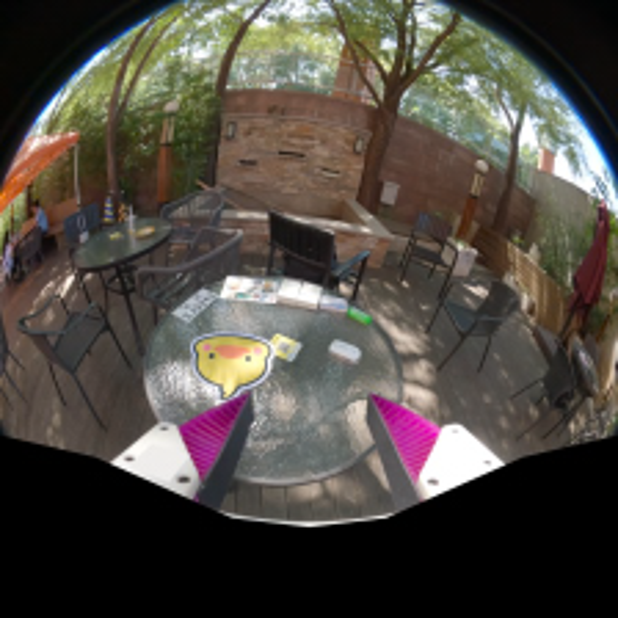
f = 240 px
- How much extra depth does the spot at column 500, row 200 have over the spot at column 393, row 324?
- 1.52 m
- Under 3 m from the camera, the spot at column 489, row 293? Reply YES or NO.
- YES
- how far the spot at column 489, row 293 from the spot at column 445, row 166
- 3.87 m
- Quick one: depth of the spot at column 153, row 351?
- 0.59 m
